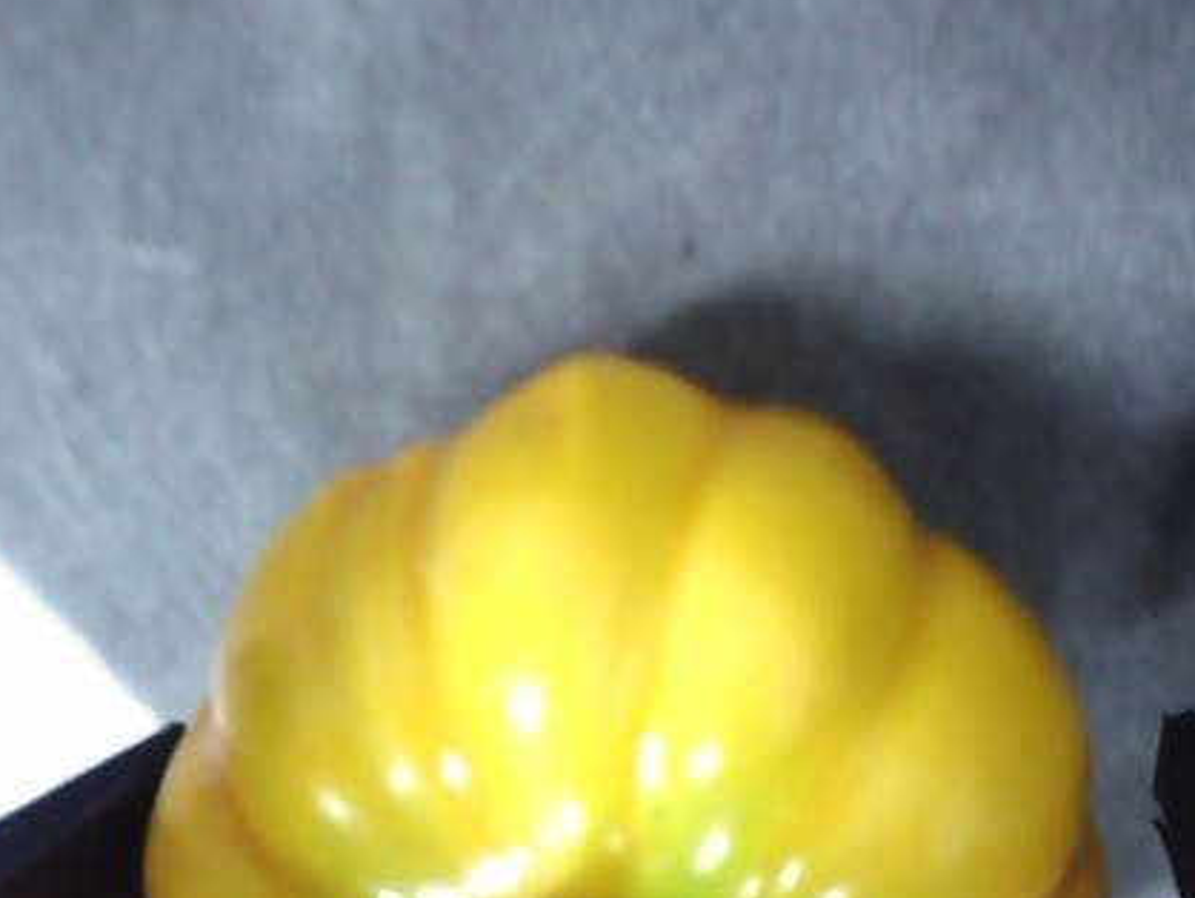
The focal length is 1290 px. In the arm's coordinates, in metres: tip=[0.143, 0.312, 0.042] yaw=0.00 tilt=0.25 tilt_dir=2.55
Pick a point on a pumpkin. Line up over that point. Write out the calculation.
Pumpkin: at (630, 747)
Where the gripper would land: (687, 763)
Offset right in the image ≈ 0.003 m
Offset up in the image ≈ 0.017 m
Image right, in the arm's axes = (cos(yaw), sin(yaw)) = (cos(0.00), sin(0.00)) = (1.000, 0.000)
Image up, in the arm's axes = (-sin(yaw), cos(yaw)) = (0.000, 1.000)
Move = offset right × image right + offset up × image up = 0.003 × (1.000, 0.000) + 0.017 × (0.000, 1.000) = (0.003, 0.017) m
New position = tip + move = (0.143, 0.312) + (0.003, 0.017) = (0.146, 0.329) m
Length of the move = √(0.003² + 0.017²) = 0.017 m
Already lined up (within 0.02 m)? 0.017 < 0.02, so yes
